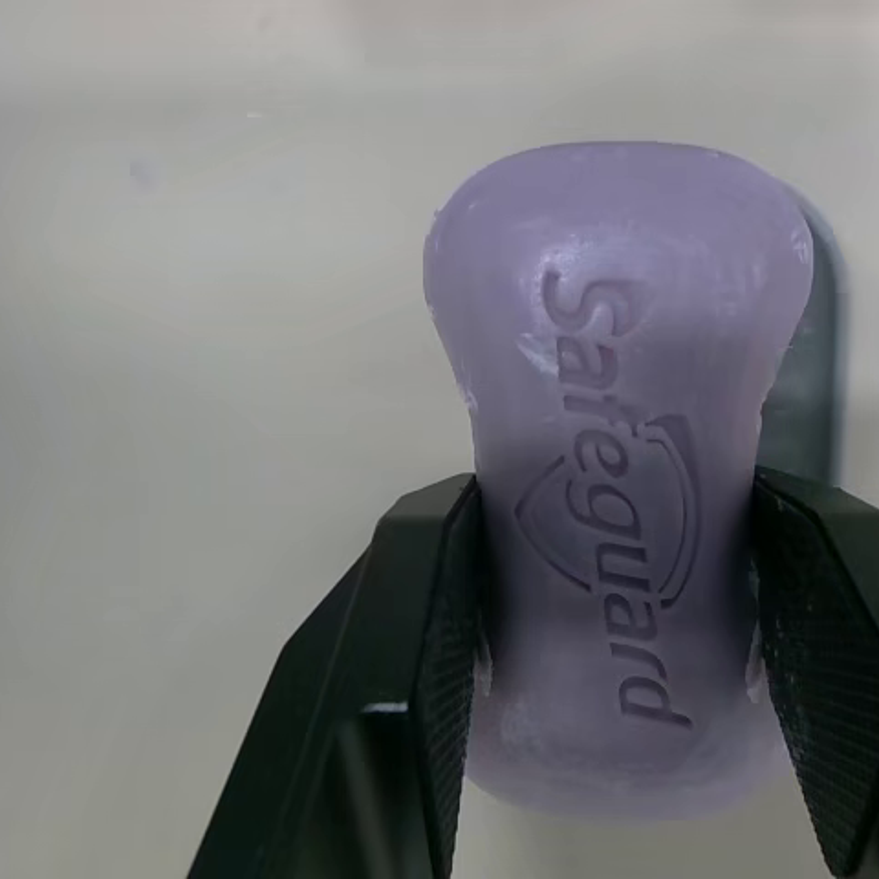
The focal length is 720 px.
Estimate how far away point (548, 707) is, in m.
0.086
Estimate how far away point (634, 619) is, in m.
0.082
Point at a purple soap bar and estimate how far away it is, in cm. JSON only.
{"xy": [619, 284], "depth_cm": 7.9}
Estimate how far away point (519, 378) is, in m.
0.082
